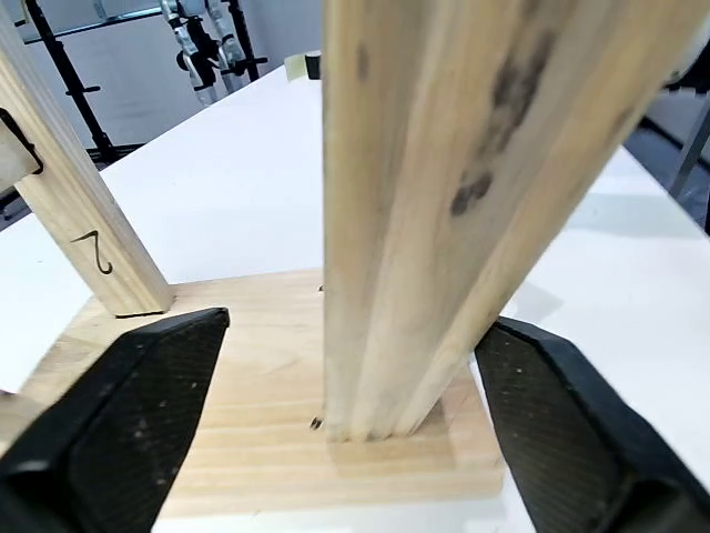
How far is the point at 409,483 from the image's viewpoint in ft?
0.42

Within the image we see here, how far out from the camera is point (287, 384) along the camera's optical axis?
15.9cm

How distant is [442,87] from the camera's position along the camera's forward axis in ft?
0.15

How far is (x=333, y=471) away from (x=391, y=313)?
87mm

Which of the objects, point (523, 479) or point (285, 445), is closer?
point (523, 479)

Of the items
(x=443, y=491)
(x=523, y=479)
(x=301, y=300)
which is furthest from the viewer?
(x=301, y=300)

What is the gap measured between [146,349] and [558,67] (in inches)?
3.29

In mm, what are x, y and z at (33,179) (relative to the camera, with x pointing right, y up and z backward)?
(-160, 56, -167)

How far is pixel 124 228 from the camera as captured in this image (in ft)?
0.65

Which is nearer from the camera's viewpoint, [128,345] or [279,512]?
[128,345]

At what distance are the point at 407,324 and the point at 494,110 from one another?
0.05 m

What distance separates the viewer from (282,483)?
0.426 feet

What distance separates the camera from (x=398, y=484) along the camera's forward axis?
0.419 feet

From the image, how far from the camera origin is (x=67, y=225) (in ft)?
0.60

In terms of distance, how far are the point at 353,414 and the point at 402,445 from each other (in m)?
0.03

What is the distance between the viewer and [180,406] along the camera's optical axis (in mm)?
76

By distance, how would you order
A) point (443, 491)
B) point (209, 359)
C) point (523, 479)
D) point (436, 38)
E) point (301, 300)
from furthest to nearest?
point (301, 300)
point (443, 491)
point (209, 359)
point (523, 479)
point (436, 38)

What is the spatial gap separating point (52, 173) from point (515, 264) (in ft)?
0.70

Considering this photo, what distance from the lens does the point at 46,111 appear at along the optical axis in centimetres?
15.5

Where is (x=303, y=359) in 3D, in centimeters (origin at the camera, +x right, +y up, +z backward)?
(-2.6, -3.5, -17.0)

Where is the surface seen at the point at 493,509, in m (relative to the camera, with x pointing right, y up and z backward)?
(0.053, -0.084, -0.130)

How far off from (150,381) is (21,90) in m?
0.17

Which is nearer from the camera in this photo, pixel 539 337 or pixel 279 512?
pixel 539 337
